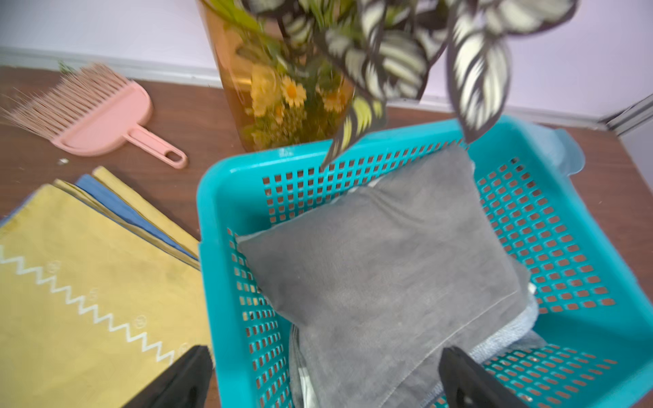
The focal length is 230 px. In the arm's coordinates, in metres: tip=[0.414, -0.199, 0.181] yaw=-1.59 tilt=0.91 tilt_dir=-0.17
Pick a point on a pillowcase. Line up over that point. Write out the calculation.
Pillowcase: pixel (382, 275)
Where the gripper would land: (302, 330)
Error right in the image ~ 0.071 m
Error up in the image ~ 0.041 m
Image right, in the arm's axes = (cos(yaw), sin(yaw)) = (cos(-1.59), sin(-1.59)) = (-0.019, -1.000)
Image up, in the arm's axes = (-sin(yaw), cos(yaw)) = (1.000, -0.019)
Move = error right * image right + error up * image up = 0.071 * (-0.019, -1.000) + 0.041 * (1.000, -0.019) = (0.040, -0.072) m
New position = tip + move = (0.414, -0.199) + (0.040, -0.072) = (0.454, -0.271) m
Length of the move = sqrt(0.040**2 + (-0.072)**2) = 0.082 m
Already lined up (within 0.02 m)? 0.082 >= 0.02, so no
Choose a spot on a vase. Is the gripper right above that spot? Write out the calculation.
Vase: pixel (248, 88)
Where the gripper would land: (302, 330)
Error right in the image ~ -0.066 m
Error up in the image ~ 0.200 m
Image right, in the arm's axes = (cos(yaw), sin(yaw)) = (cos(-1.59), sin(-1.59)) = (-0.019, -1.000)
Image up, in the arm's axes = (-sin(yaw), cos(yaw)) = (1.000, -0.019)
Move = error right * image right + error up * image up = -0.066 * (-0.019, -1.000) + 0.200 * (1.000, -0.019) = (0.201, 0.062) m
New position = tip + move = (0.414, -0.199) + (0.201, 0.062) = (0.615, -0.137) m
Length of the move = sqrt(0.201**2 + 0.062**2) = 0.210 m
Lined up (within 0.02 m)? 0.210 >= 0.02, so no
